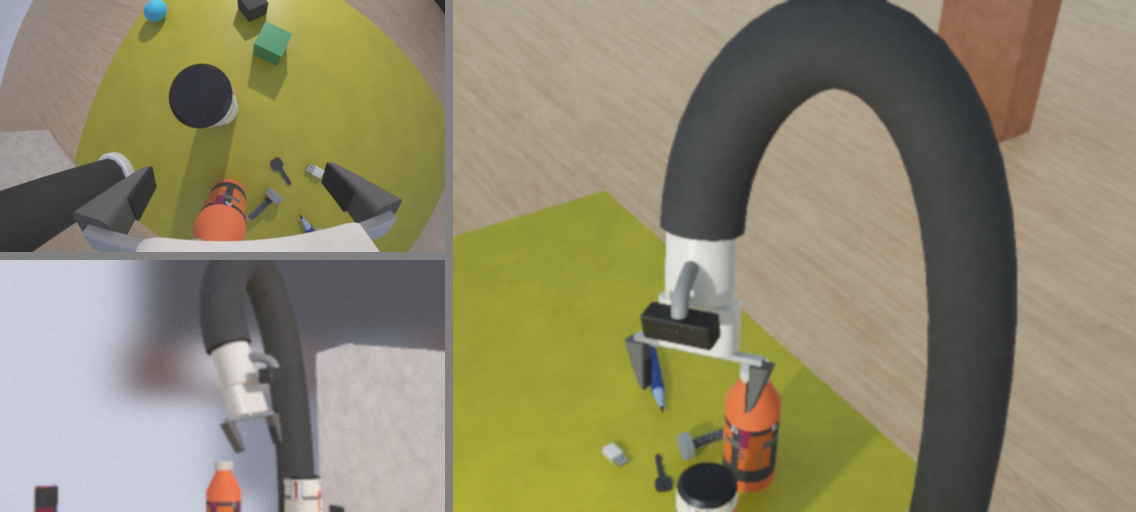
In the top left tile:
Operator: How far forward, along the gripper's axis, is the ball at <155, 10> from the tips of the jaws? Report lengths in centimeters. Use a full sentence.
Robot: Only counting the approach direction, the ball at <155, 10> is forward of the fingertip plane by 20.6 centimeters.
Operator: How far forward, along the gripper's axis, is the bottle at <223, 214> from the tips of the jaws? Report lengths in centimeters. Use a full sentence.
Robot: Only counting the approach direction, the bottle at <223, 214> is forward of the fingertip plane by 5.0 centimeters.
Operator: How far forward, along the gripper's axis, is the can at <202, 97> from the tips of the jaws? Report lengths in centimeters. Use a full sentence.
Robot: Only counting the approach direction, the can at <202, 97> is forward of the fingertip plane by 5.5 centimeters.
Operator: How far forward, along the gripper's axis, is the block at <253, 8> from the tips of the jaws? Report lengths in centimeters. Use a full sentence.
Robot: Only counting the approach direction, the block at <253, 8> is forward of the fingertip plane by 18.5 centimeters.
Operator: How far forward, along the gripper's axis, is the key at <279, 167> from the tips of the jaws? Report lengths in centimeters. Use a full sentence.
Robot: Only counting the approach direction, the key at <279, 167> is forward of the fingertip plane by 14.7 centimeters.
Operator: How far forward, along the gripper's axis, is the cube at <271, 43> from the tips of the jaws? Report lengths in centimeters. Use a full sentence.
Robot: Only counting the approach direction, the cube at <271, 43> is forward of the fingertip plane by 15.9 centimeters.
